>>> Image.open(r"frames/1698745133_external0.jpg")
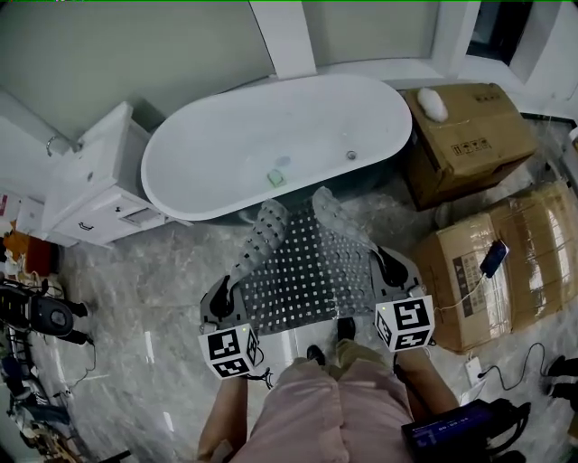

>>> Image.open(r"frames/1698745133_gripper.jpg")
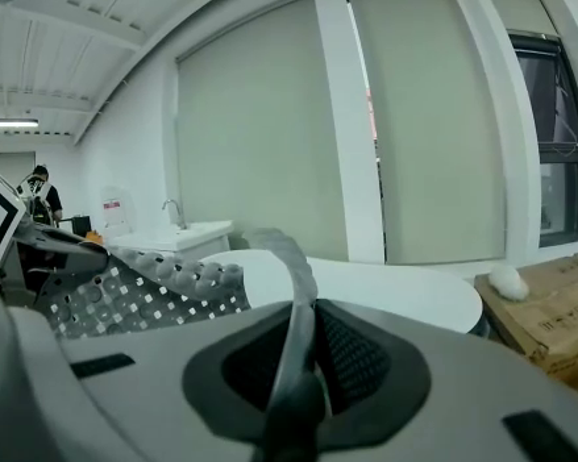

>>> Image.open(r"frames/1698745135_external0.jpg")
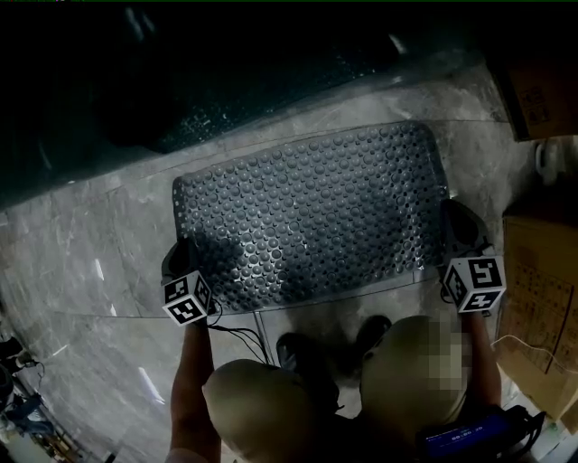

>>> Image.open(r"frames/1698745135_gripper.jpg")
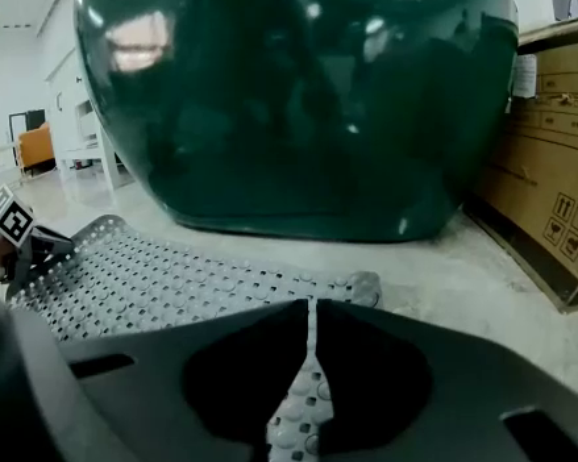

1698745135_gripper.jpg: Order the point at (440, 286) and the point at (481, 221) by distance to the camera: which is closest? The point at (440, 286)
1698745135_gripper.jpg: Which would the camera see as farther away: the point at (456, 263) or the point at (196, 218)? The point at (196, 218)
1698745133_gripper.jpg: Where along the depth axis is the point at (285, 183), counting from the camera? 1.346 metres
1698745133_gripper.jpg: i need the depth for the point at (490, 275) 0.576 metres
